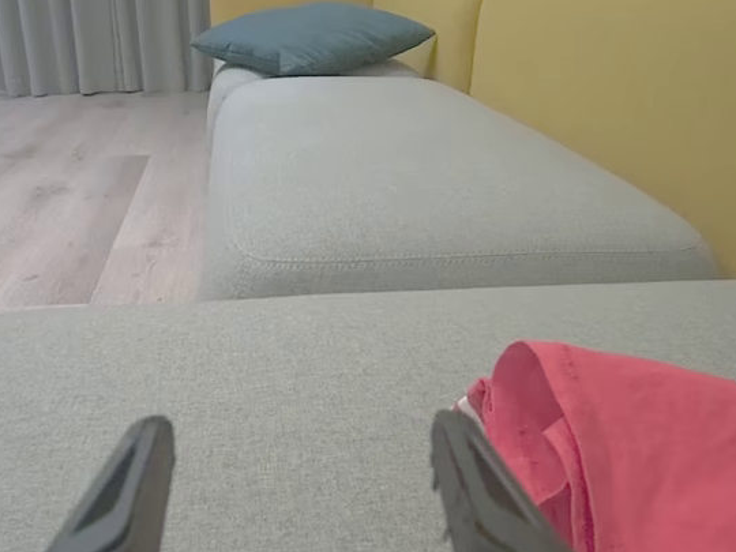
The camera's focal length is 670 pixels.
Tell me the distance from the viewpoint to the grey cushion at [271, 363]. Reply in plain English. The grey cushion at [271, 363] has a depth from the camera of 403 mm.
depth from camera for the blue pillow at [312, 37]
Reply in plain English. The blue pillow at [312, 37] sits 1725 mm from the camera.
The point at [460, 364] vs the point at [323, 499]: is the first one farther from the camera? Yes
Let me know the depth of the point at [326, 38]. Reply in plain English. The distance between the camera and the point at [326, 38] comes out to 1734 mm.
